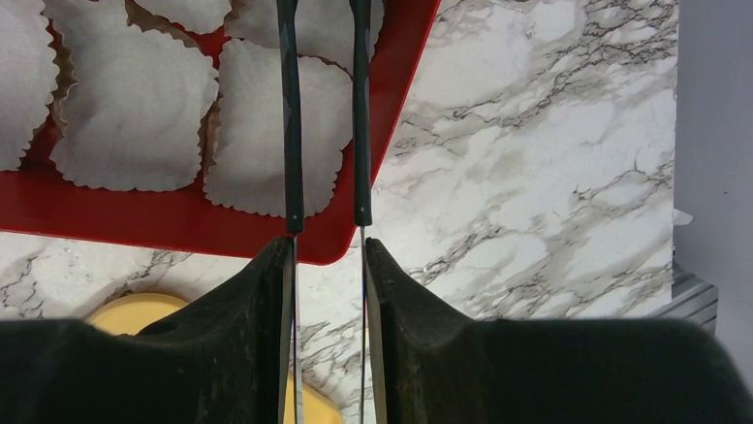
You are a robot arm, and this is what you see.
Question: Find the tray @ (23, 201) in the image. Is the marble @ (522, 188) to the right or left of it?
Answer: Right

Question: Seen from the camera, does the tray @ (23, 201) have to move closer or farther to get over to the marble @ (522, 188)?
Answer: Farther

